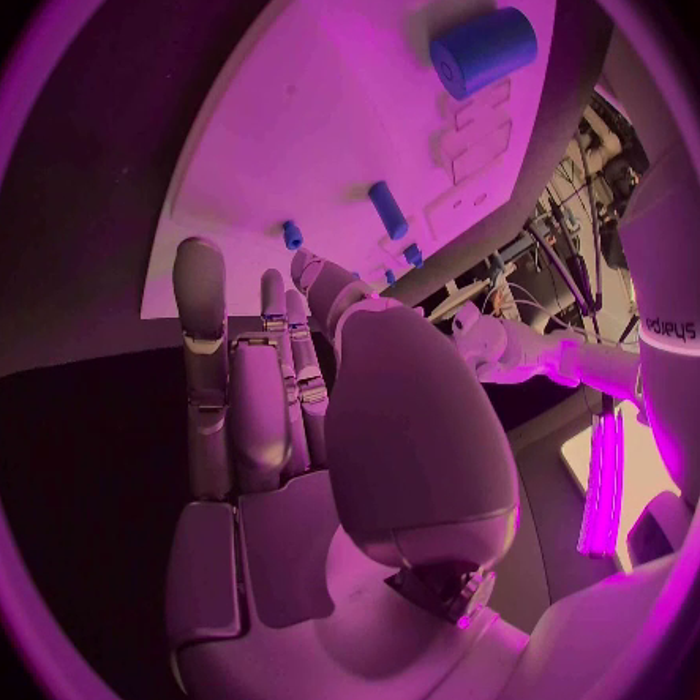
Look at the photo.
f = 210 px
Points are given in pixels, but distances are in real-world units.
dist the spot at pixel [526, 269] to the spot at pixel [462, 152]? ~1.541 meters
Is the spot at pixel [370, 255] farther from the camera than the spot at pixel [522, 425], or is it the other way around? the spot at pixel [522, 425]
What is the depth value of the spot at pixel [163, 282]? ~0.127 meters
